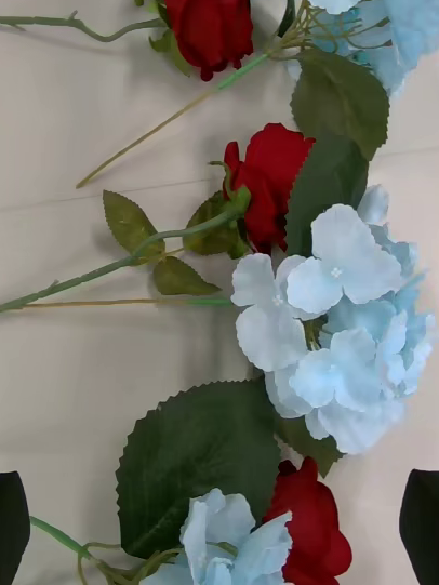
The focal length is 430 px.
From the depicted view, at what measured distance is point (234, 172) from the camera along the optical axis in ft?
0.97

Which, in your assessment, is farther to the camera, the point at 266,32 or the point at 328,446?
the point at 266,32

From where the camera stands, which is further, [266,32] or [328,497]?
[266,32]

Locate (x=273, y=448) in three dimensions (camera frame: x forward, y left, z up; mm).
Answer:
(243, -30, -87)

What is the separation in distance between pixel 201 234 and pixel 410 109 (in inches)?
8.22

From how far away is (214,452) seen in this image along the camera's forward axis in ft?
0.74

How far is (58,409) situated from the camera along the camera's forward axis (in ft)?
0.98

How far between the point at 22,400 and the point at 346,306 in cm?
23.1

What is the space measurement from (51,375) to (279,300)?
7.06 inches

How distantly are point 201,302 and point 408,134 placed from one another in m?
0.23

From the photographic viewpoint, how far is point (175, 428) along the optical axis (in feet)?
0.73

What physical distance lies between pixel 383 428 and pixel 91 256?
0.747ft

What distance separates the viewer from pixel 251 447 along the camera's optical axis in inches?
9.18

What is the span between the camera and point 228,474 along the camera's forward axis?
8.98 inches

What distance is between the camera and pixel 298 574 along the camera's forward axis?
234 millimetres

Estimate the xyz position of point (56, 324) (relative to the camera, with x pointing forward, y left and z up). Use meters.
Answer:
(0.309, 0.120, -0.024)

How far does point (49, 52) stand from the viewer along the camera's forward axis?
0.35 metres

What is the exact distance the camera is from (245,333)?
235mm

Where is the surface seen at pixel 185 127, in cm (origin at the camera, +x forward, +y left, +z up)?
(34.2, 2.8, 13.6)

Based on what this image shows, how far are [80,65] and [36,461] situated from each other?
1.031 ft

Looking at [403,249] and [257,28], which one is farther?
[257,28]
